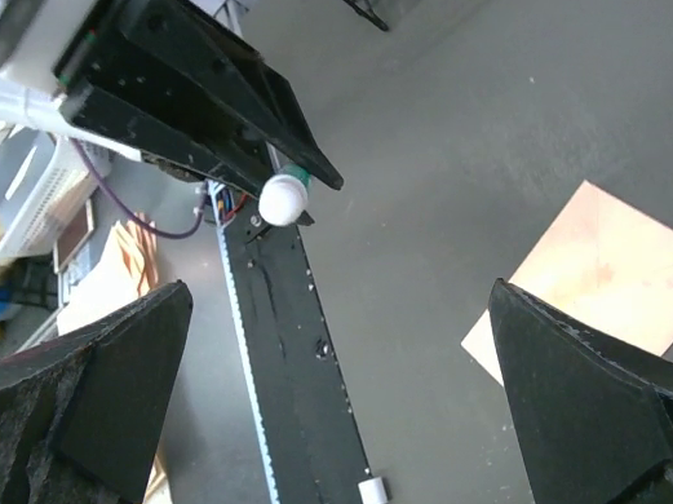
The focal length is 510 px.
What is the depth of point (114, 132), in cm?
22.5
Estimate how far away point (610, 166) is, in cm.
37.0
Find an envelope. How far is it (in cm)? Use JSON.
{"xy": [606, 262], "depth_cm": 35.6}
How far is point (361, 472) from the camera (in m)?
0.448
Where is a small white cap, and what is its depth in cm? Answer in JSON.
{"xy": [284, 198], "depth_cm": 20.7}
